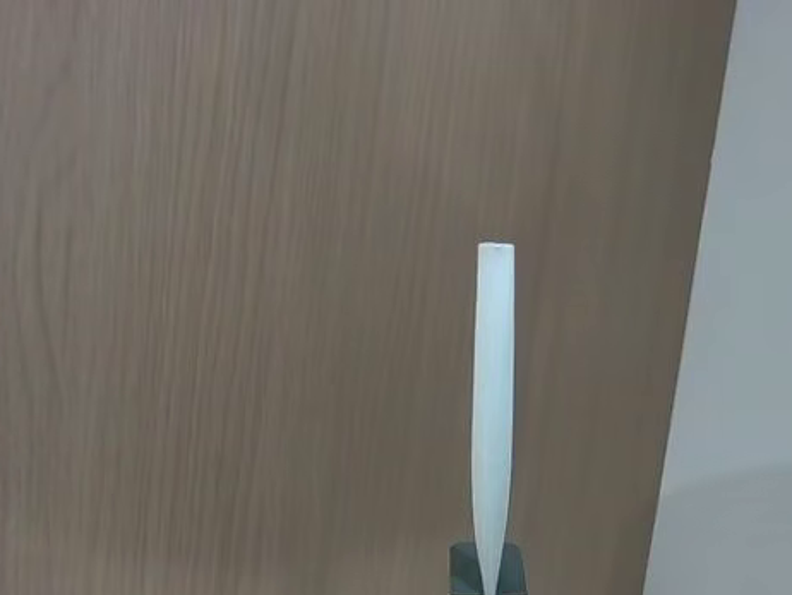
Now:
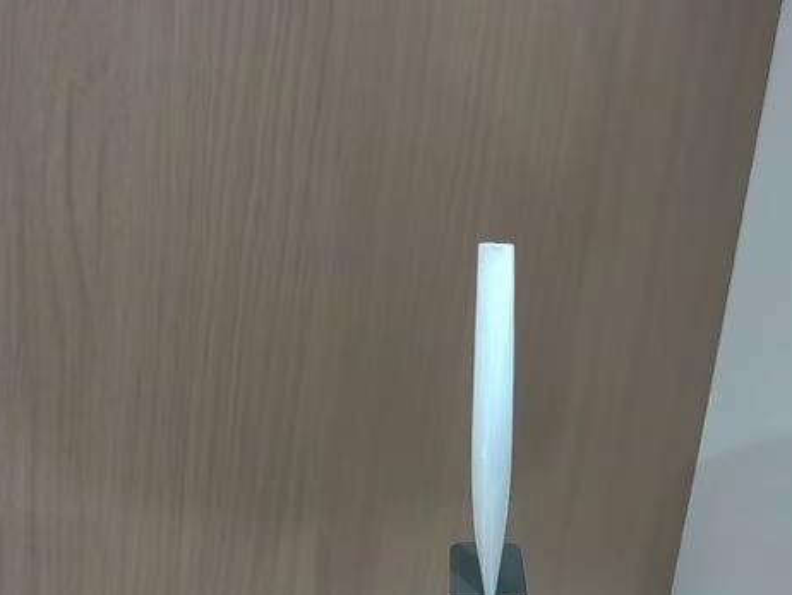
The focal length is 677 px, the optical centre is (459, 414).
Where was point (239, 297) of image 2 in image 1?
[198, 360]
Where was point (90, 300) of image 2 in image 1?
[57, 370]
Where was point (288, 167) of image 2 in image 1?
[244, 241]
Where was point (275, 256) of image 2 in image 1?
[232, 321]
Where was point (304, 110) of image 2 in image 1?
[258, 190]
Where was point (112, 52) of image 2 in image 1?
[78, 151]
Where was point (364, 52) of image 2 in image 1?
[314, 135]
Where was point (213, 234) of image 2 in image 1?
[173, 304]
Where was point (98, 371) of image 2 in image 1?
[65, 433]
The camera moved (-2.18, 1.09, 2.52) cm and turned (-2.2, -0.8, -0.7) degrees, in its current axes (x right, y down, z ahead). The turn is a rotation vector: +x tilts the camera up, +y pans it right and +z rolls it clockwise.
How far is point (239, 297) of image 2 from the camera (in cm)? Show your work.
Match in image 1: (198, 360)
Lens distortion: small
Without the rotation = (198, 360) rotated by (2.2, 0.8, 0.7) degrees = (209, 331)
Shift in y = 331 − 297 = 34 px
Pixels from centre = 331 − 414 = -83 px
Depth = (focal length × move down − pixels from centre × move ahead) ÷ shift = (677 × 1.09 − (-83) × 2.52) ÷ 34 = (737.93 − (-209.16)) ÷ 34 = 947.09 ÷ 34 = 27.9 cm
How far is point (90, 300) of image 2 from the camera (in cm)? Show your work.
Match in image 1: (57, 370)
Lens distortion: small
Without the rotation = (57, 370) rotated by (2.2, 0.8, 0.7) degrees = (69, 339)
Shift in y = 339 − 300 = 39 px
Pixels from centre = 339 − 414 = -75 px
Depth = (focal length × move down − pixels from centre × move ahead) ÷ shift = (677 × 1.09 − (-75) × 2.52) ÷ 39 = (737.93 − (-189)) ÷ 39 = 926.93 ÷ 39 = 23.8 cm
